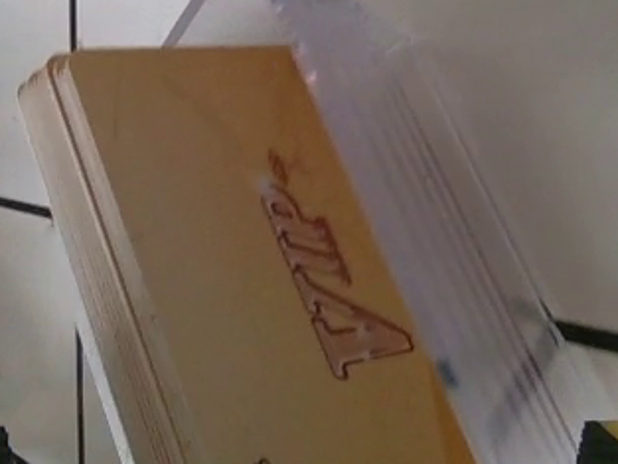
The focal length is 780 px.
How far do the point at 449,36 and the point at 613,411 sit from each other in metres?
0.076

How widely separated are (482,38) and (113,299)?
0.289 feet

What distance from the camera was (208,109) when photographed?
116 millimetres

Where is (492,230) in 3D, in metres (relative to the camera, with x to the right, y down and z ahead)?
(0.034, -0.001, 0.149)

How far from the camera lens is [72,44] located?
24.6cm

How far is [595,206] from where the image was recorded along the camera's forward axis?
139 mm

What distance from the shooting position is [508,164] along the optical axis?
0.149m

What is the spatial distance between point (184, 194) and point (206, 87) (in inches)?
0.74

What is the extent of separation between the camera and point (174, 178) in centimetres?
10.8

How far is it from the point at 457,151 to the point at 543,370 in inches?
1.72

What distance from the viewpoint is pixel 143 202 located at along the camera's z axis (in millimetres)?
103

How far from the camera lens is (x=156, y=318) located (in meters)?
0.099

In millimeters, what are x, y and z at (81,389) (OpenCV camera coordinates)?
(-77, 53, 265)

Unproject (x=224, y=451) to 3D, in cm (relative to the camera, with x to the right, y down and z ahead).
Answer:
(-1.1, 2.7, 9.9)

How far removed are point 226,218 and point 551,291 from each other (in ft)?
0.222

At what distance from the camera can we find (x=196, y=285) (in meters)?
0.105

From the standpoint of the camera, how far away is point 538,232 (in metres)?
0.147

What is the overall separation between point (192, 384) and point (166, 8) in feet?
0.459
